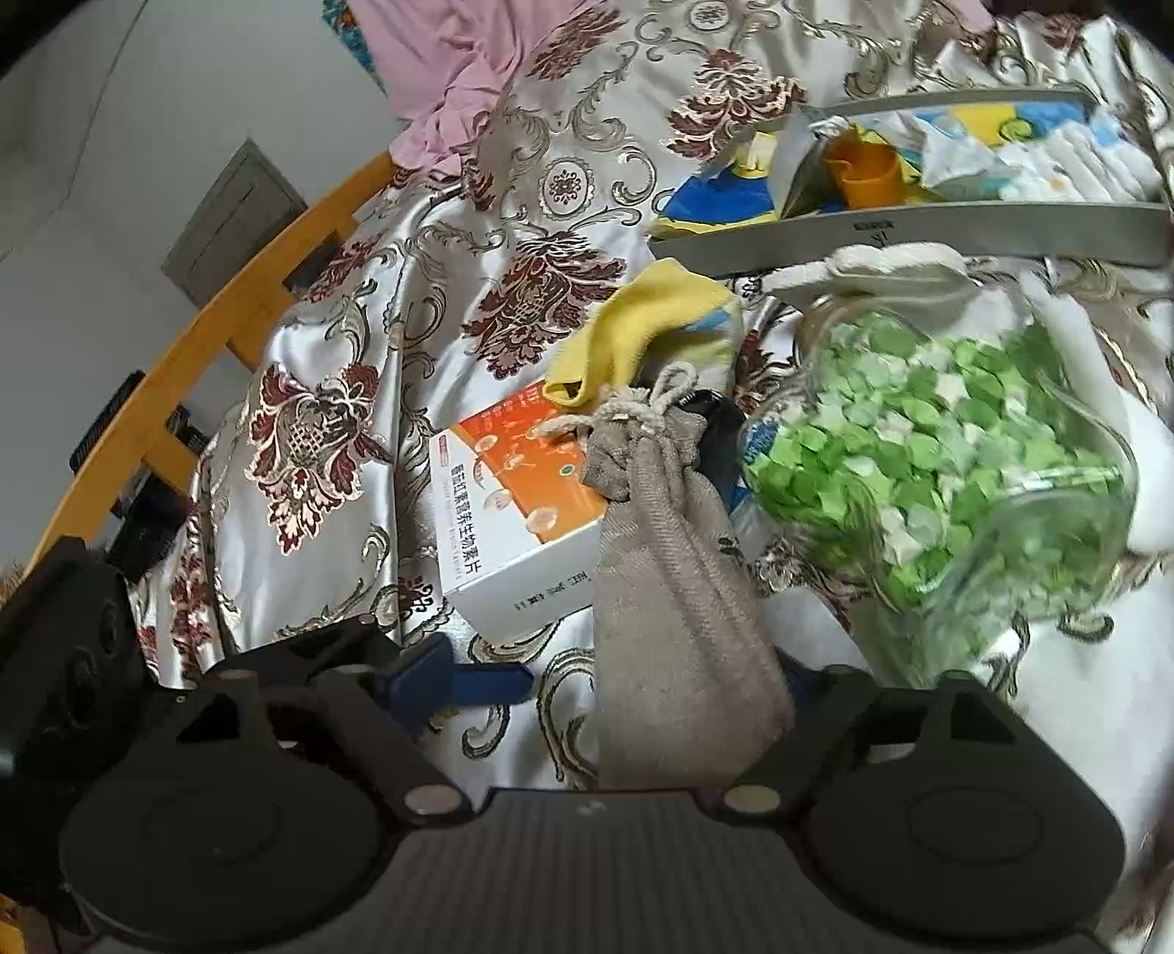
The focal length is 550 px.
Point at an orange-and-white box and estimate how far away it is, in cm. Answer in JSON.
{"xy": [515, 514], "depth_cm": 23.1}
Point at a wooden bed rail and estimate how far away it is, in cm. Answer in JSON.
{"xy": [238, 319], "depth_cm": 55.8}
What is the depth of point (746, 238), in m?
0.312
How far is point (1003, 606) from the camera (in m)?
0.134
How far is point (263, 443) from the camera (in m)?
0.347
